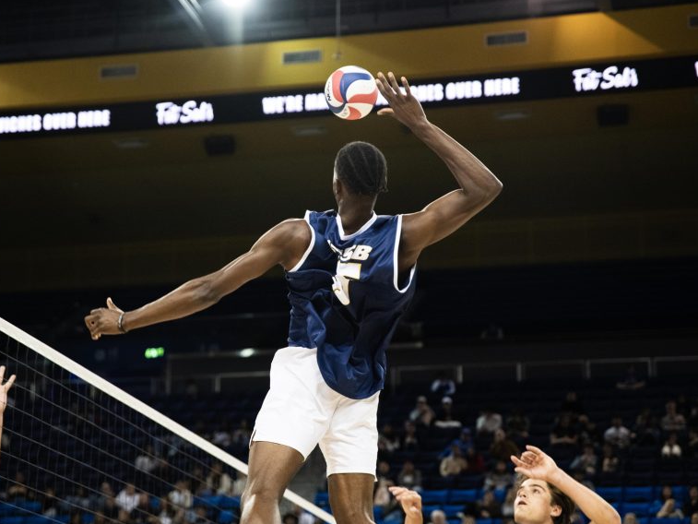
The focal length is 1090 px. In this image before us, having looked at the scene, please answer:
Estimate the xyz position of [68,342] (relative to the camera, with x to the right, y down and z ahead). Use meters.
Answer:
(-6.44, 1.86, 24.90)

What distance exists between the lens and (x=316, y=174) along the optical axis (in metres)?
22.7

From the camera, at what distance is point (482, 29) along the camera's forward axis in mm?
17766

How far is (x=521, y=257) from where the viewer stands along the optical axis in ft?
82.6

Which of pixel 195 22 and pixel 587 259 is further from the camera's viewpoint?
pixel 587 259

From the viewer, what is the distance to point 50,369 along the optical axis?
24.0m

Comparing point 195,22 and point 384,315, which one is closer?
point 384,315

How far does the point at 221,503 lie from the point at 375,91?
12.0 metres

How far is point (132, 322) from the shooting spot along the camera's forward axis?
460 centimetres

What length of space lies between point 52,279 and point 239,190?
6.44m

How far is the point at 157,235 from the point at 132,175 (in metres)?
3.68

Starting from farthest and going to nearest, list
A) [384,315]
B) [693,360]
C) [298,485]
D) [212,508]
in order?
[693,360], [298,485], [212,508], [384,315]

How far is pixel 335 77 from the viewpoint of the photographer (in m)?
5.74

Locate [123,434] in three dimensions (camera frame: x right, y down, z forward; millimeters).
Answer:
(-4331, 3298, 20820)

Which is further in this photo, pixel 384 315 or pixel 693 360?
pixel 693 360

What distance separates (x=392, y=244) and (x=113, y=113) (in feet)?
47.1

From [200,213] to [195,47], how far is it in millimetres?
6758

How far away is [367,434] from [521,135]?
15828 mm

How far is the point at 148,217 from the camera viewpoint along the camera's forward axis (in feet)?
82.7

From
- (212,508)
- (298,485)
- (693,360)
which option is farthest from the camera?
(693,360)

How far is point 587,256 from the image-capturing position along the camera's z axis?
81.9ft

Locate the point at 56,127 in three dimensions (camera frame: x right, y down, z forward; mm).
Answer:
(-4974, -2283, 18391)

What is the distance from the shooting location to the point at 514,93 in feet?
55.9
